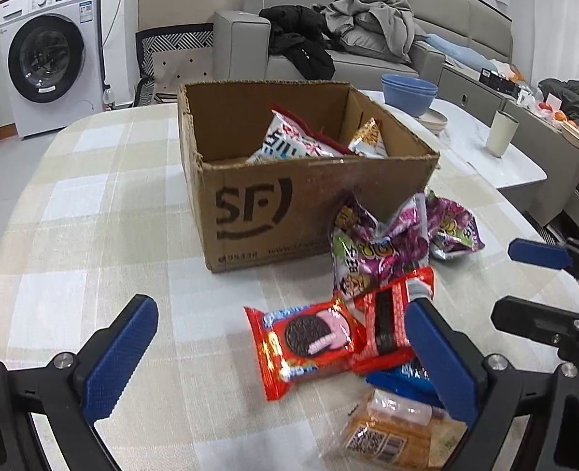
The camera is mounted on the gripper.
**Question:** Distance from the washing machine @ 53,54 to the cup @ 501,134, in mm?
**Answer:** 2277 mm

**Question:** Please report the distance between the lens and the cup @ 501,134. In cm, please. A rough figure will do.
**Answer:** 87 cm

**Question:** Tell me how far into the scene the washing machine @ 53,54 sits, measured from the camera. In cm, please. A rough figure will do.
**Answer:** 109 cm

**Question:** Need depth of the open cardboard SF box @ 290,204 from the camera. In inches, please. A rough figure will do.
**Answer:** 10 in

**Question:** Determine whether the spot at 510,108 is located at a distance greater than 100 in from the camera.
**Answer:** Nope

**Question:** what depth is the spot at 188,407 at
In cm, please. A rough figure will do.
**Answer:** 22 cm

